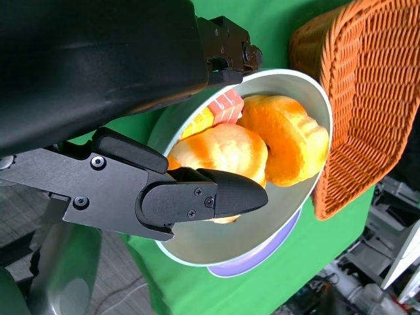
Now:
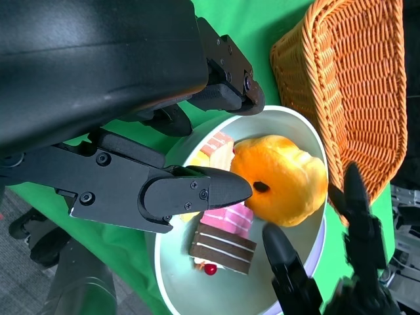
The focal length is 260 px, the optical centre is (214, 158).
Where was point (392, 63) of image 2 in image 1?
[415, 73]
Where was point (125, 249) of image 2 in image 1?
hidden
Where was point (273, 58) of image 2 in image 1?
[293, 46]
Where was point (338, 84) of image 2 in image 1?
[354, 79]
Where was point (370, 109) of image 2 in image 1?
[378, 112]
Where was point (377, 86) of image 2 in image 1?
[393, 91]
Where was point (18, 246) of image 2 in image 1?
hidden
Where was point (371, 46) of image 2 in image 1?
[401, 48]
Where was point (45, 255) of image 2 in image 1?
hidden
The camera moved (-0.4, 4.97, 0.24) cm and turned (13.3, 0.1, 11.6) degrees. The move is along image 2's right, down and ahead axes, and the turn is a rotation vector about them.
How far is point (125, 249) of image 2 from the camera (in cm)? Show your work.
Match in image 1: hidden, so can't triangulate
Depth by eye ≈ 25.7 cm
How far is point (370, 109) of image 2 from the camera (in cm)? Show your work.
Match in image 1: (378, 112)
Lens distortion: small
Corrected for the turn = (378, 112) rotated by (-13.3, -0.1, -11.6) degrees = (367, 141)
Disparity in y = 141 - 109 = 32 px
Pixels from centre = 141 - 158 = -17 px
Depth = (focal length × move down - pixels from centre × move ahead) / disparity = (260 × 4.97 - (-17) × 0.24) / 32 = (1292.2 - (-4.08)) / 32 = 1296.28 / 32 = 40.5 cm
